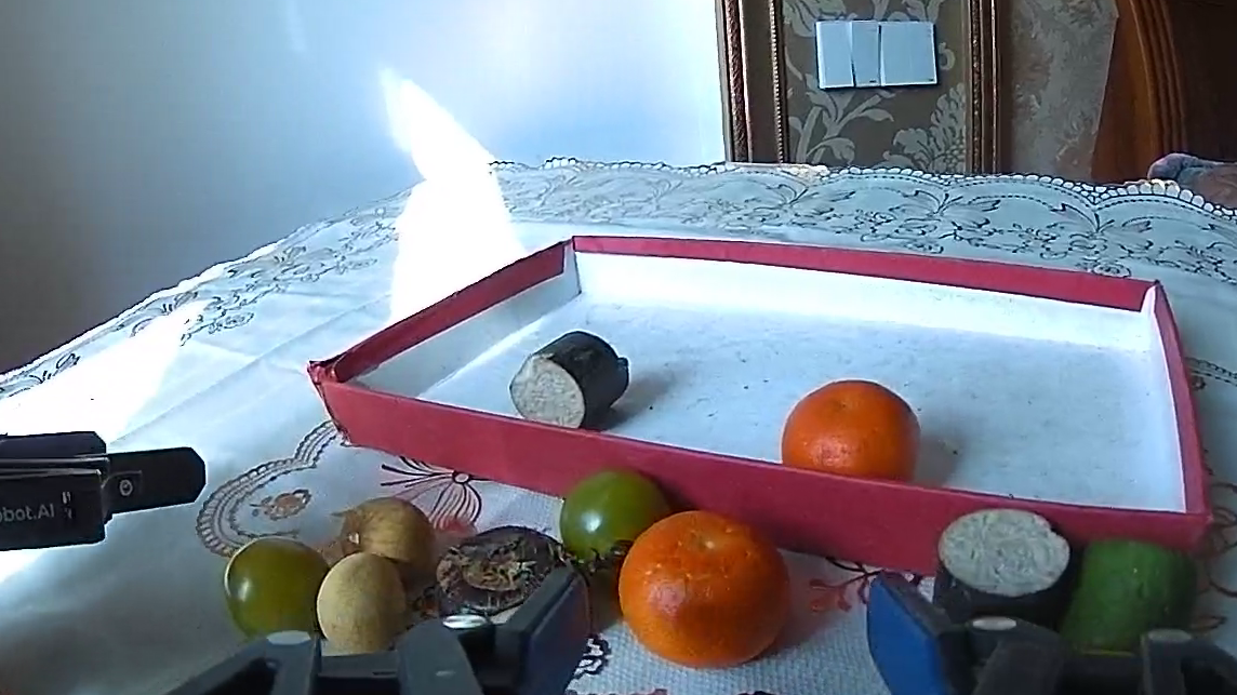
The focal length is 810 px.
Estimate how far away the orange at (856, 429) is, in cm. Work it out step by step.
Real size ≈ 4.1 cm
Endpoints: (786, 421), (918, 436)
Apparent size = √((918 - 786)² + (436 - 421)²) = 133 px
Distance from the camera = focal length · real size / apparent size = 810 · 4.1 / 133 = 25.0 cm
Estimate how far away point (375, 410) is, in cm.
28.8
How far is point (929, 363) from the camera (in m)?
0.341
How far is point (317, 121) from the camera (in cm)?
89.3
